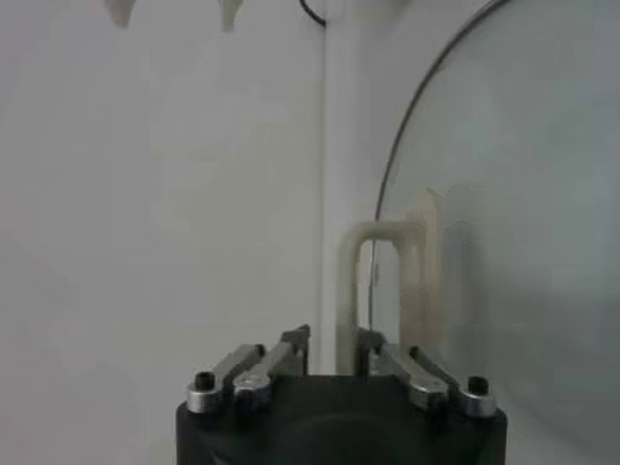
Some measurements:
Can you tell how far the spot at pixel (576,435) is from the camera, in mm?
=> about 145 mm
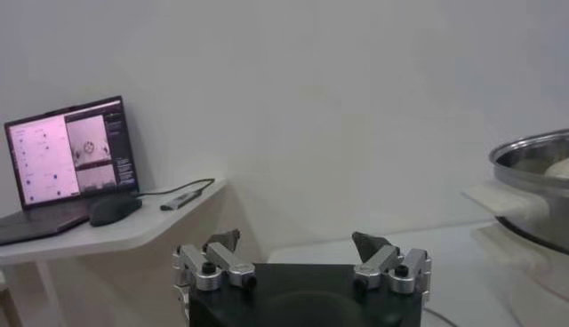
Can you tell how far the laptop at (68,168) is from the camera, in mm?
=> about 781 mm
